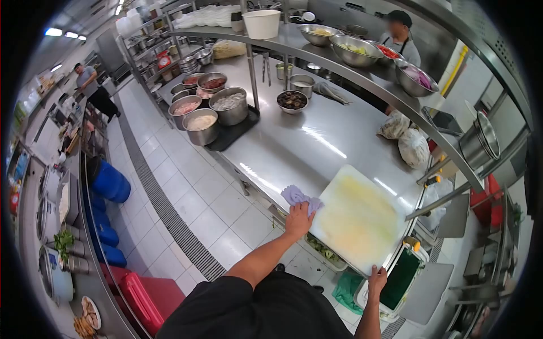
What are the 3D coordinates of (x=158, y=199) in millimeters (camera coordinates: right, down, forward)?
(-1282, 273, 1639)

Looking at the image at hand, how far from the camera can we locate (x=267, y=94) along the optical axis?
1020 mm

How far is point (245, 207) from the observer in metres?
1.595

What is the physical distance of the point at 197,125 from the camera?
32.95 inches

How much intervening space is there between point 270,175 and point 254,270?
0.453 m

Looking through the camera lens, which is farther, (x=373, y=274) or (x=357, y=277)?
(x=357, y=277)

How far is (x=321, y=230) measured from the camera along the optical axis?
627 millimetres

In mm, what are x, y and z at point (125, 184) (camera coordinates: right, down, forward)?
(-1730, 106, 1505)

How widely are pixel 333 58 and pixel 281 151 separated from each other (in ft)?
1.674

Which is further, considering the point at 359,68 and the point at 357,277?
the point at 357,277

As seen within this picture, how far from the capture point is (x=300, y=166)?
31.77 inches

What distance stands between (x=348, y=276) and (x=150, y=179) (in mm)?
2249

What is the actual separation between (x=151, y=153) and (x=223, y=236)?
5.152 feet

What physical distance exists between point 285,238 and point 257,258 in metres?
0.136

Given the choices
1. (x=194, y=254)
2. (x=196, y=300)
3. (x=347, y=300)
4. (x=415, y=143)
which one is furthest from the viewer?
(x=194, y=254)

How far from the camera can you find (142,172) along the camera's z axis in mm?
1834

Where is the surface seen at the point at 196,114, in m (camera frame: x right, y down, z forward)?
(-0.410, -0.329, 0.831)

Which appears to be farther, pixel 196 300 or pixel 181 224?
pixel 181 224

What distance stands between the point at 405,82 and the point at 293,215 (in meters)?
0.569

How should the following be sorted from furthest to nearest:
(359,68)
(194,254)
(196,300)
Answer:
(194,254) > (359,68) > (196,300)

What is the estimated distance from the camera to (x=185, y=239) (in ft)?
4.688

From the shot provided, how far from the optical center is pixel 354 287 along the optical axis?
2.373ft

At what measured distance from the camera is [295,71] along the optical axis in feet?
3.436
